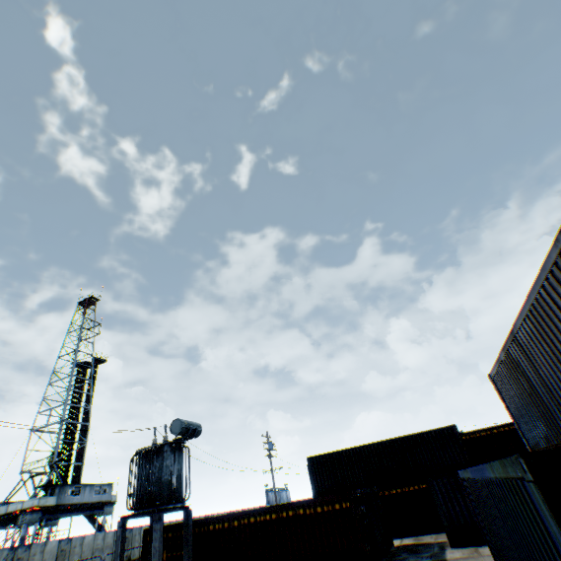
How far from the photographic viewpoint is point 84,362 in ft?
153

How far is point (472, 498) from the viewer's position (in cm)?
983

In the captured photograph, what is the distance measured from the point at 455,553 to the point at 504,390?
8.68 meters

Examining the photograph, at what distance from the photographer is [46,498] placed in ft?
97.5

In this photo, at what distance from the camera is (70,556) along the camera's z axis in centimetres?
2670

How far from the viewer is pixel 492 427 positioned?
29.7 m

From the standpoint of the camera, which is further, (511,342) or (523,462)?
(511,342)

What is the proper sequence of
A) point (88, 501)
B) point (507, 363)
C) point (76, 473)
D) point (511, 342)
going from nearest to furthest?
point (511, 342), point (507, 363), point (88, 501), point (76, 473)

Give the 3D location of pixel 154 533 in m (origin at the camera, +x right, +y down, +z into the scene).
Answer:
(-5.63, 11.23, 13.37)

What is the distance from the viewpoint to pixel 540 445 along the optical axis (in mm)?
10207

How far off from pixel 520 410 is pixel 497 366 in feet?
5.04

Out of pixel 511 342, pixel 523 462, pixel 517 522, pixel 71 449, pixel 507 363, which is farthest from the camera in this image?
pixel 71 449

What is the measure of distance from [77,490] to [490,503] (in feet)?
137

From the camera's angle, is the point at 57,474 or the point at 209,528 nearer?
the point at 209,528

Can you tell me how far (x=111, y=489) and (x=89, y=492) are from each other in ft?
10.2

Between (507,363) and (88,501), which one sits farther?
(88,501)

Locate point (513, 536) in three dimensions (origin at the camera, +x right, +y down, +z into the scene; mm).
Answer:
(3529, 3931, 4859)

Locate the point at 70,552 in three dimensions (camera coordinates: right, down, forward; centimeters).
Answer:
(-1897, 2452, 2681)

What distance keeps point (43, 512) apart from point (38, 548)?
6.74 m

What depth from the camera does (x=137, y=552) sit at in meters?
32.5

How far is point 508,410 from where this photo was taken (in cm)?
1208

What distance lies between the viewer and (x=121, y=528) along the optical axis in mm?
14032

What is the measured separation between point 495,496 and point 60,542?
3708 centimetres
